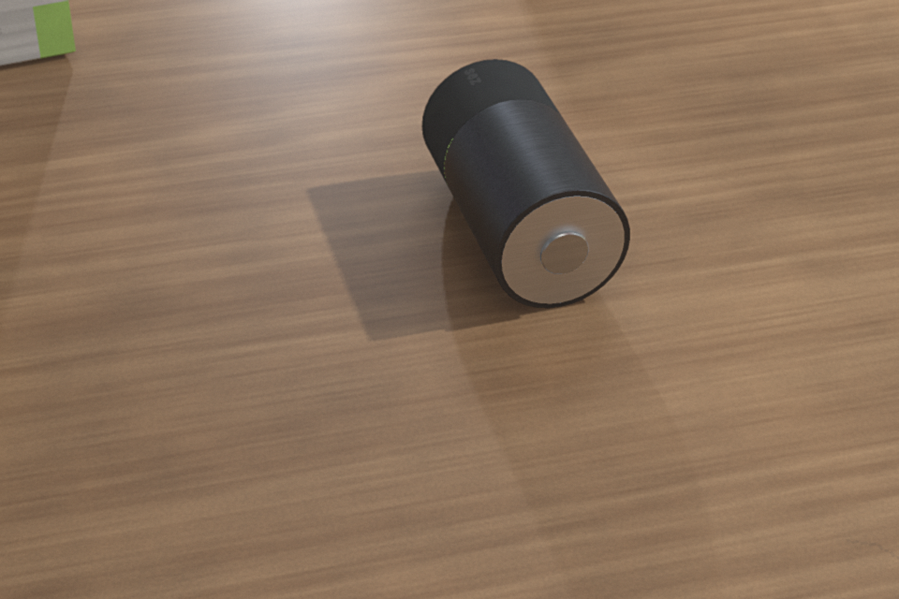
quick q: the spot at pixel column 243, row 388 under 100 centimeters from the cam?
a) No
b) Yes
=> b
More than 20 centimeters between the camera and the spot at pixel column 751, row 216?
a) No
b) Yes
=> b
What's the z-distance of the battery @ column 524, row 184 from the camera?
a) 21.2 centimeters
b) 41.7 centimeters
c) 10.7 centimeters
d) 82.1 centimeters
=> b
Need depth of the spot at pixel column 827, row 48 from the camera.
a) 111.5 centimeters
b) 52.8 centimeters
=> b
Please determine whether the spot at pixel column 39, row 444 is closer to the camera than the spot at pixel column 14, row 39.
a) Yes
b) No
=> a
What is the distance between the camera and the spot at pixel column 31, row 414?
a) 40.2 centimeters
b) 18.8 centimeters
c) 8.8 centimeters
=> a
